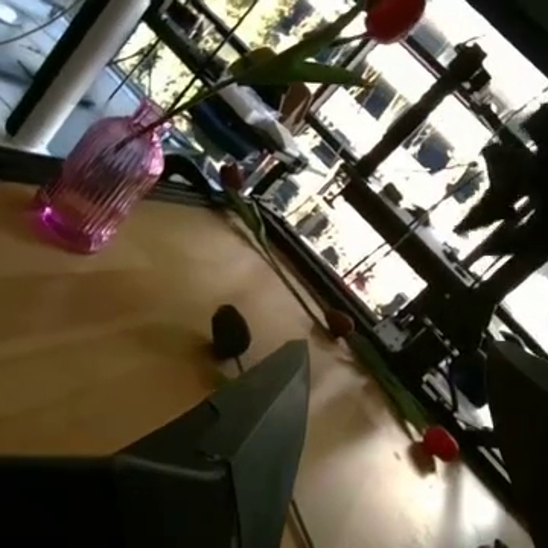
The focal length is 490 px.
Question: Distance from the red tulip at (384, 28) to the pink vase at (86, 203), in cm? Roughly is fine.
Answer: 26 cm

